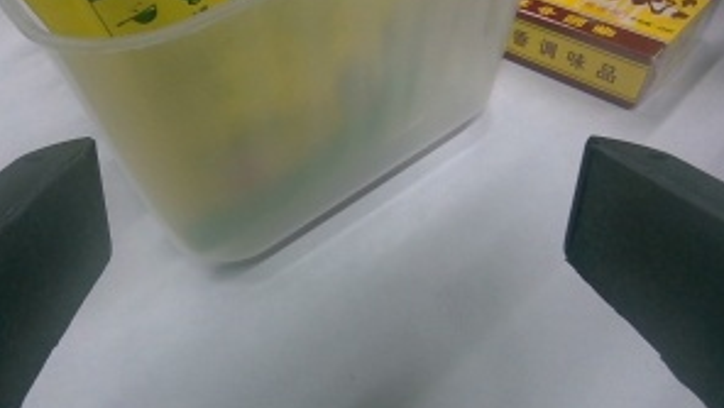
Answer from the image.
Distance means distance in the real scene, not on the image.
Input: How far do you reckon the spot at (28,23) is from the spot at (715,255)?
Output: ~12.0 cm
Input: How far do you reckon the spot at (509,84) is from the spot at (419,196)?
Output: ~7.0 cm
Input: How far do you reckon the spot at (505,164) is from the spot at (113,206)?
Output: ~13.9 cm
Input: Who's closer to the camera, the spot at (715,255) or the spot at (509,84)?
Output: the spot at (715,255)
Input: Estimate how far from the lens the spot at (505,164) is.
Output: ~19.0 cm
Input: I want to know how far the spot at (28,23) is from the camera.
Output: ~9.4 cm
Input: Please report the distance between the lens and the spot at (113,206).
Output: ~18.2 cm
